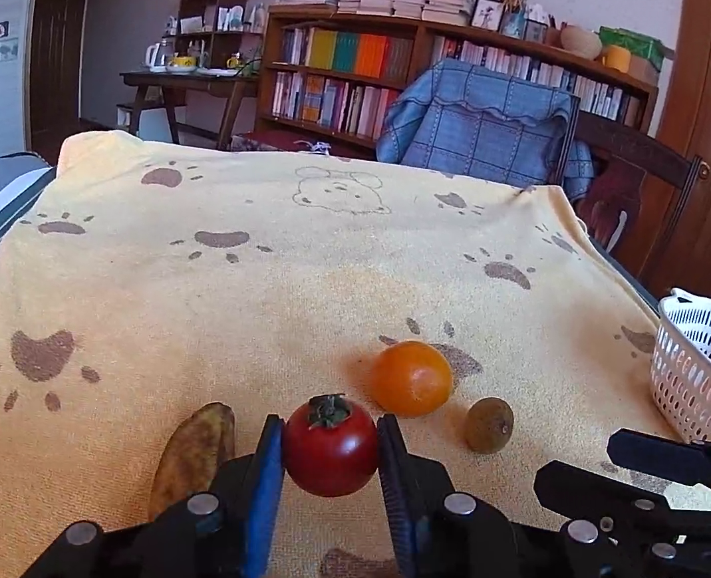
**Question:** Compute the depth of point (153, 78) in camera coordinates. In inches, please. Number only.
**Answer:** 74.1

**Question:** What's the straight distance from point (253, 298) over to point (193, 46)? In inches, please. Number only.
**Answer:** 104.6

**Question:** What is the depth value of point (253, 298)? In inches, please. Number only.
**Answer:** 9.7

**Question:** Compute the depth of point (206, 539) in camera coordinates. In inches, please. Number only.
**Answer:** 2.5

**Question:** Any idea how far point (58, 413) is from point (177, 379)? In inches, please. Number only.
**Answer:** 2.5

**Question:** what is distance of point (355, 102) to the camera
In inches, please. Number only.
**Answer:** 62.7

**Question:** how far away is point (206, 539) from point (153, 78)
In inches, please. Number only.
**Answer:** 96.8

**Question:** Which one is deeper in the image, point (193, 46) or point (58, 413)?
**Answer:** point (193, 46)

